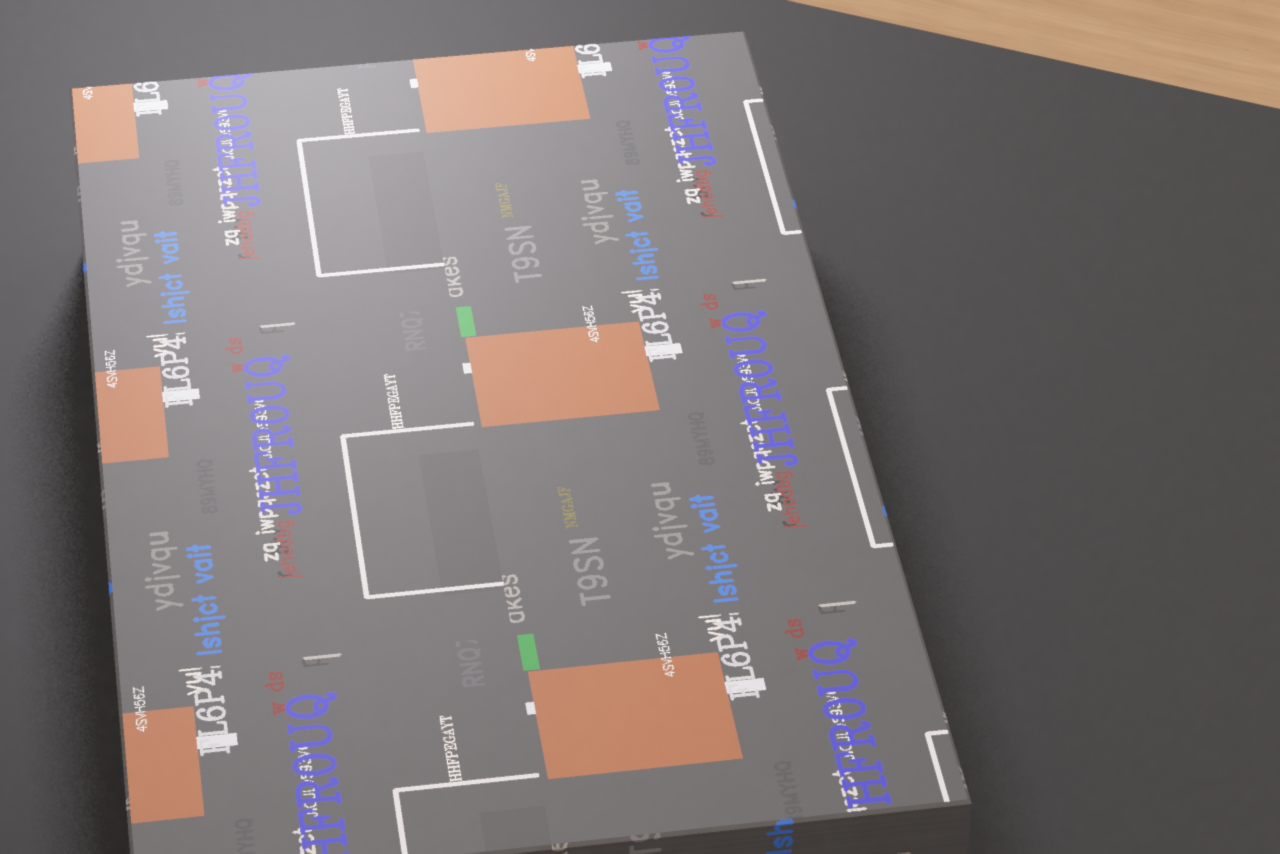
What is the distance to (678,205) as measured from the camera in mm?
1071

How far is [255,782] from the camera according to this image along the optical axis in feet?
3.00

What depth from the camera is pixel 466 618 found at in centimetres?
95.3

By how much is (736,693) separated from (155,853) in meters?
0.14

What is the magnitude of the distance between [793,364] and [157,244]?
0.558 ft

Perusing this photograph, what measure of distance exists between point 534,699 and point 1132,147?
33.1 centimetres

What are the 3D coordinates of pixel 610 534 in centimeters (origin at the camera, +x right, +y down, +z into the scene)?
(-0.7, 2.6, 97.5)

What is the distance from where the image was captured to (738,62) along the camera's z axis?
1.12 meters

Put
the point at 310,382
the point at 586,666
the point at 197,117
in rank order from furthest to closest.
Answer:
the point at 197,117
the point at 310,382
the point at 586,666

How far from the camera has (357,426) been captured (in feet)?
3.29

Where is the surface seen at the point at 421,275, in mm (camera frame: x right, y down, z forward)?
(-56, -39, 1049)

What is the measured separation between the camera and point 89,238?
3.477 feet

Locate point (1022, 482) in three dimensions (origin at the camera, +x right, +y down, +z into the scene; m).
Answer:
(0.100, 0.015, 1.072)

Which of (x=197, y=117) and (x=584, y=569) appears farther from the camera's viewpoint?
(x=197, y=117)

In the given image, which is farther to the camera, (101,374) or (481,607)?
(101,374)

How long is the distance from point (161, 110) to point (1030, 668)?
11.08 inches

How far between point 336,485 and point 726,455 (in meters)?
0.10

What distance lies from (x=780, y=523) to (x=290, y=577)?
118 millimetres

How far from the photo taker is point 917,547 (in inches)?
41.44

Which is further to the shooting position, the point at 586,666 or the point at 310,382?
the point at 310,382

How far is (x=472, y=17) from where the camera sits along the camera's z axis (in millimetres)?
1228

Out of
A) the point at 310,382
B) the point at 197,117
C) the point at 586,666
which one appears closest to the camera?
the point at 586,666

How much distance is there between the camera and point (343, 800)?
0.91 m
